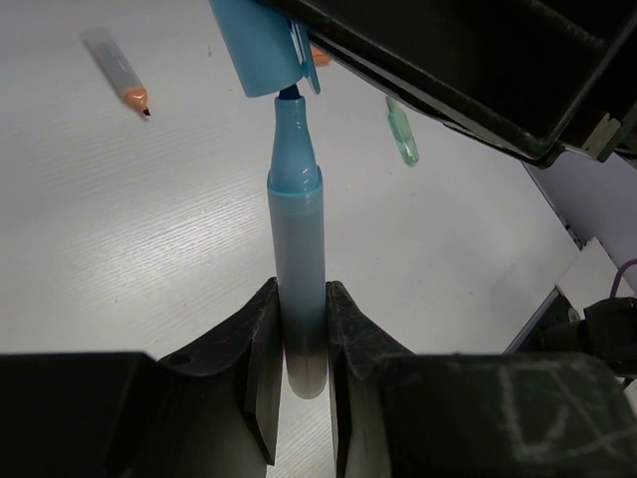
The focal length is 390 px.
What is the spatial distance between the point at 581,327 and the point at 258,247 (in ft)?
1.381

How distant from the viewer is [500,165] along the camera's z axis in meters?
0.658

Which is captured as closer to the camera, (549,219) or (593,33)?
(593,33)

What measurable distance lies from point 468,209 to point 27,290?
1.744ft

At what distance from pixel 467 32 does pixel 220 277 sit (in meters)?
0.322

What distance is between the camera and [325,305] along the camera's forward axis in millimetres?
120

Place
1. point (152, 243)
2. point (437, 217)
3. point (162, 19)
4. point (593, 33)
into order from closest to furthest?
point (593, 33)
point (152, 243)
point (162, 19)
point (437, 217)

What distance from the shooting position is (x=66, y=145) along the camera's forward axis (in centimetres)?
34.2

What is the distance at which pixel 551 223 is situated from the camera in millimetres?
672

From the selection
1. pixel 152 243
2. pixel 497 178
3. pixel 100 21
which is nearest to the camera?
pixel 152 243

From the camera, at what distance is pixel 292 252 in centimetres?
10.3

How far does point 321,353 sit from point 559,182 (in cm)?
78.8

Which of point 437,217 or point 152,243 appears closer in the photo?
point 152,243

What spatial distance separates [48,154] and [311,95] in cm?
30.5

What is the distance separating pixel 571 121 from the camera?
3.47 inches

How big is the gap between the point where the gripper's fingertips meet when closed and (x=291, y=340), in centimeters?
4.5

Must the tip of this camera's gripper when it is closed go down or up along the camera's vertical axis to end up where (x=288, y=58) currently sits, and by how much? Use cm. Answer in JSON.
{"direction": "up", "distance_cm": 5.6}

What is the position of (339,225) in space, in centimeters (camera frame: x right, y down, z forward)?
(2.2, -2.2, 45.3)

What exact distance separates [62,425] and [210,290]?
338 millimetres

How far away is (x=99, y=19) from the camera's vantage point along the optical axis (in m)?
0.400

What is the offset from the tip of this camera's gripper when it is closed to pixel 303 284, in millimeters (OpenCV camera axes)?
(1, -5, -40)

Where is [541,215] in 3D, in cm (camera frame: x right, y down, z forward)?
(38.0, -5.0, 66.5)

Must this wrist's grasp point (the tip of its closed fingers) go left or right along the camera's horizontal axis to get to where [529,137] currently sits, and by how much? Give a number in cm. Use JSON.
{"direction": "right", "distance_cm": 5.1}

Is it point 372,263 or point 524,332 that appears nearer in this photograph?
point 372,263

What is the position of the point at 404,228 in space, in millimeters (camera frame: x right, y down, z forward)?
(107, -21, 500)

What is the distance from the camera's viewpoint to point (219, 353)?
79mm

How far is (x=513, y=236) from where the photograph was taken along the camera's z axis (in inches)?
23.85
